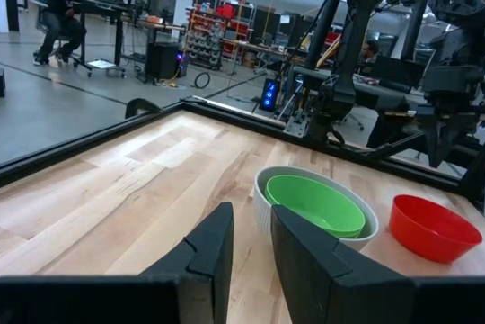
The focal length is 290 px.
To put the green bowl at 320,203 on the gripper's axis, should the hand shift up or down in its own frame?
down

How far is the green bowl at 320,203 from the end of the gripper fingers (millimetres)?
328

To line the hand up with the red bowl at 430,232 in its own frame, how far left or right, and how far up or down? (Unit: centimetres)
right 28.6; down 17.9

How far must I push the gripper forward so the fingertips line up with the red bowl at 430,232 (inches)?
10.4

